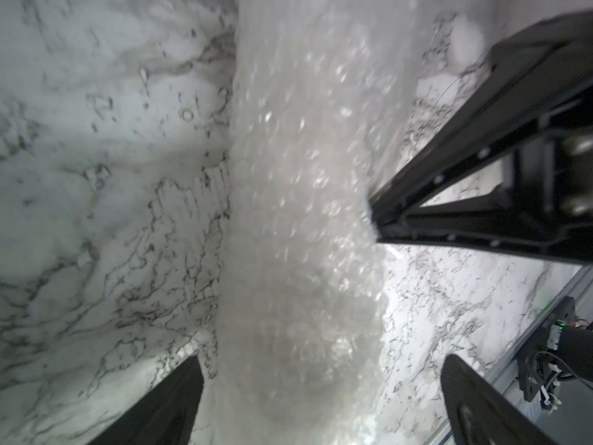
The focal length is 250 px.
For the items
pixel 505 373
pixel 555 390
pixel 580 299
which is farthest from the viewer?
pixel 580 299

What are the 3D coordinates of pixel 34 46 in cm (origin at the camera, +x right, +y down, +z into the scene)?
(-9.4, -5.9, 9.8)

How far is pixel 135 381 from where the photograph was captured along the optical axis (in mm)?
116

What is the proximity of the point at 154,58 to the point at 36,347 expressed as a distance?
11.8 centimetres

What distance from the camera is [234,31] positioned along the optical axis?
5.06 inches

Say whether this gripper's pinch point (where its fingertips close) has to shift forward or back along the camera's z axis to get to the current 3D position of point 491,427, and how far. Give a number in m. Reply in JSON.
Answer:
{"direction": "back", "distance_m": 0.031}

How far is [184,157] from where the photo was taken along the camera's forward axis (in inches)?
4.76

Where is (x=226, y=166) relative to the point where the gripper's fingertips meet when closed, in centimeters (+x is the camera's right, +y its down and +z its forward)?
(-4.2, -7.8, 3.5)

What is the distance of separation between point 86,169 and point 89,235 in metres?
0.025

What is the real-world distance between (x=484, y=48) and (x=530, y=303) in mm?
318

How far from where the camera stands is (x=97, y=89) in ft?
0.349

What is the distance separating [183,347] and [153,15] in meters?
0.141

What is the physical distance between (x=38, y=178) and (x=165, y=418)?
93mm

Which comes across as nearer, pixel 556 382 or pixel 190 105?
pixel 190 105

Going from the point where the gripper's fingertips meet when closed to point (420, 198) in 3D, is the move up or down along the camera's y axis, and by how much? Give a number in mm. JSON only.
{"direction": "up", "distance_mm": 60}

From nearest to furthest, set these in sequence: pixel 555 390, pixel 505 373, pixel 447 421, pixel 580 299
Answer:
pixel 447 421
pixel 505 373
pixel 555 390
pixel 580 299

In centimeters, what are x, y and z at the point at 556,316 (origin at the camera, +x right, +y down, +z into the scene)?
(40.4, 13.6, 35.4)

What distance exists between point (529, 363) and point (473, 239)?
1.180 ft

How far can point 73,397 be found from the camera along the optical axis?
0.349 ft

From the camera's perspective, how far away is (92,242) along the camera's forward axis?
0.353 ft

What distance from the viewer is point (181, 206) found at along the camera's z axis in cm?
12.1

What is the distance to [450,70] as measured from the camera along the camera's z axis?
0.213 m

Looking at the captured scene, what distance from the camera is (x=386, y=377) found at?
19.4cm

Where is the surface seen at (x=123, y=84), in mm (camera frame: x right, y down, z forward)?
(-72, -54, 110)

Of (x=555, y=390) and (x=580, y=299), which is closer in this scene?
(x=555, y=390)

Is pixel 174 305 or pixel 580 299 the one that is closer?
pixel 174 305

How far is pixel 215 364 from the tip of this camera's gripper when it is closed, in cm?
6.4
